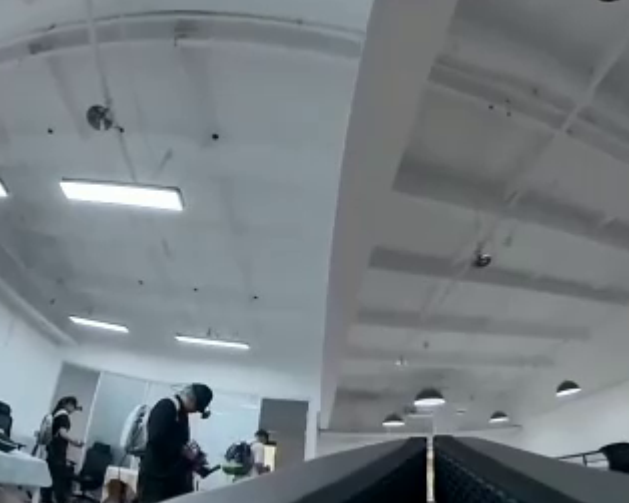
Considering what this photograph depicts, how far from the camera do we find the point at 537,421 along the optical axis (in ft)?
18.839

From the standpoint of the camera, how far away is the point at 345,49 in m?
1.974

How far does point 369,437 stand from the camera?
7.403 meters

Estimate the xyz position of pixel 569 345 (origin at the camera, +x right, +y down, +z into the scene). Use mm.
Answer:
(6050, 2233, 5314)

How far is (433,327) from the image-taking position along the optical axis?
514.3 cm

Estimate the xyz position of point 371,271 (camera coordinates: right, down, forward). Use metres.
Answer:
(0.811, 0.284, 4.391)

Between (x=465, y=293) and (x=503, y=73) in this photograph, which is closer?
(x=503, y=73)

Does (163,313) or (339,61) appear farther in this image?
(163,313)

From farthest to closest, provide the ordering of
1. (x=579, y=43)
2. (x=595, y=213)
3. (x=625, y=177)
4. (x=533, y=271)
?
(x=533, y=271) > (x=595, y=213) > (x=625, y=177) > (x=579, y=43)

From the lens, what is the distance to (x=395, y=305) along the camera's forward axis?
200.54 inches

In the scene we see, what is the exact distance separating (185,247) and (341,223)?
3740 millimetres

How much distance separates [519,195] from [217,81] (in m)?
3.084

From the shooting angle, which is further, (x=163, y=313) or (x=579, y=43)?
(x=163, y=313)

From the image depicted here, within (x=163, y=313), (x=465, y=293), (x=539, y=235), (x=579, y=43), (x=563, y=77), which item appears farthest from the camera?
(x=163, y=313)

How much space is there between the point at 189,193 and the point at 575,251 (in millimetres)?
5209

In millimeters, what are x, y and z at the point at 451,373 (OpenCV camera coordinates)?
(3327, 3116, 6691)

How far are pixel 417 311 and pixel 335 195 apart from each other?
9.526 ft

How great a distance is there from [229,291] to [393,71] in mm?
4925

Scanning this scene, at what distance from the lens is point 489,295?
14.378 ft

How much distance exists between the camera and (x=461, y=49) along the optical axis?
176.4 centimetres

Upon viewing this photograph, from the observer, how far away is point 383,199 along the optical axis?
1.280m

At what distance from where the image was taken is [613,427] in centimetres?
357.8

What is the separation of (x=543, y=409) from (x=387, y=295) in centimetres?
559.4
